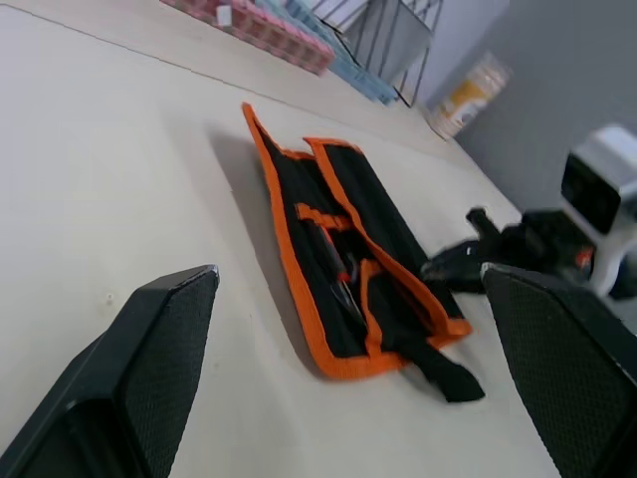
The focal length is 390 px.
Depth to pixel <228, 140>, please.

I'd estimate 0.253 metres.

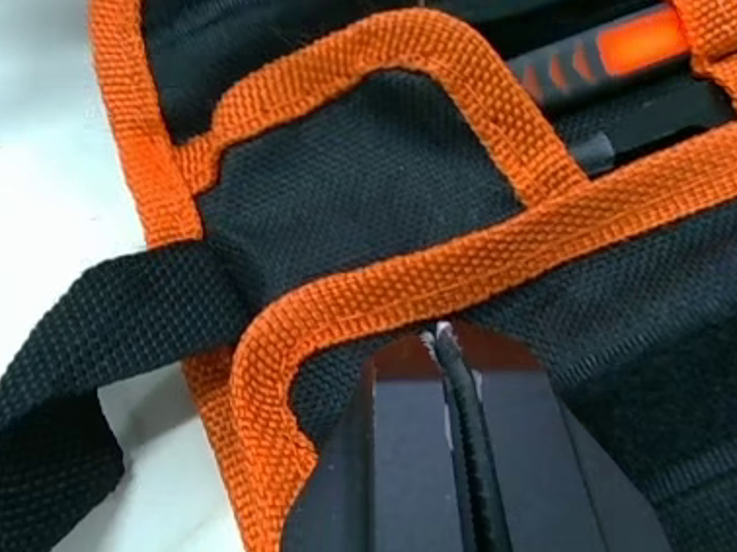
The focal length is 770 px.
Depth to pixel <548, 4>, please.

I'd estimate 0.129 metres.

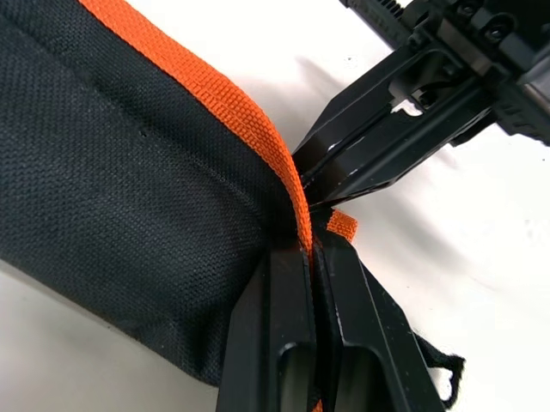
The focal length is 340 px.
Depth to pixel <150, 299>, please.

I'd estimate 0.077 metres.

